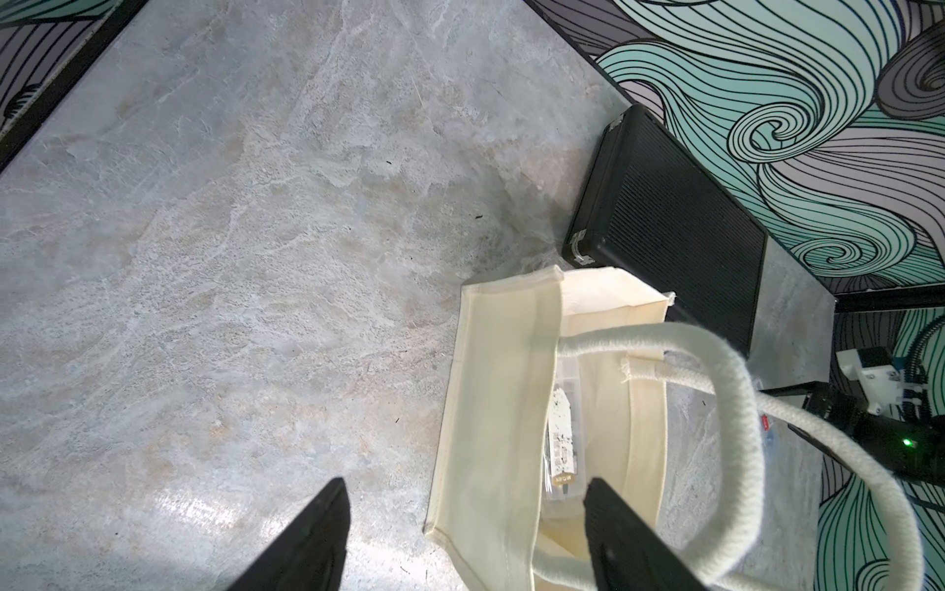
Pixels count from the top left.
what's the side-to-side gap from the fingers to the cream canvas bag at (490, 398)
Around 0.020 m to the right.

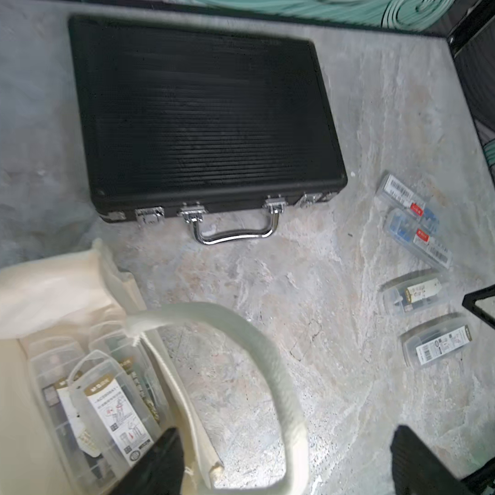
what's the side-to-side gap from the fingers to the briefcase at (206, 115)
Around 0.095 m to the left.

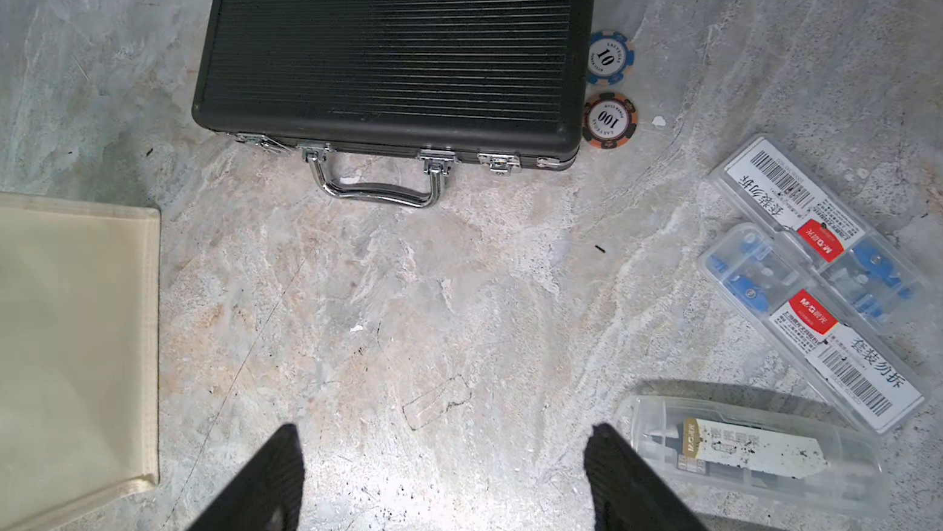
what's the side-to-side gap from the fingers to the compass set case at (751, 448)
Around 0.199 m to the right.

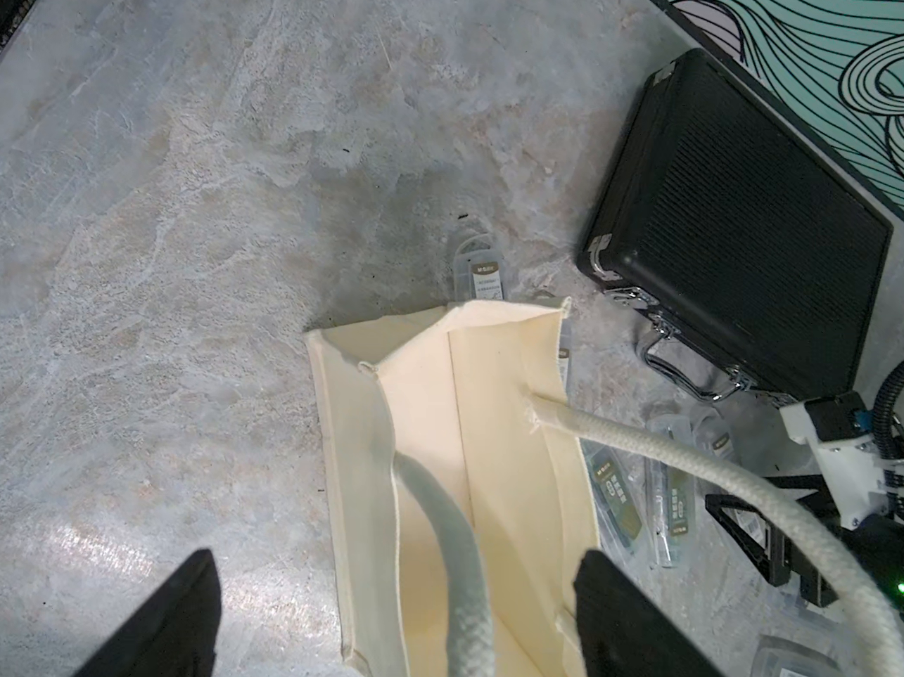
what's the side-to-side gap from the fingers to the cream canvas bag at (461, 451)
Around 0.053 m to the right.

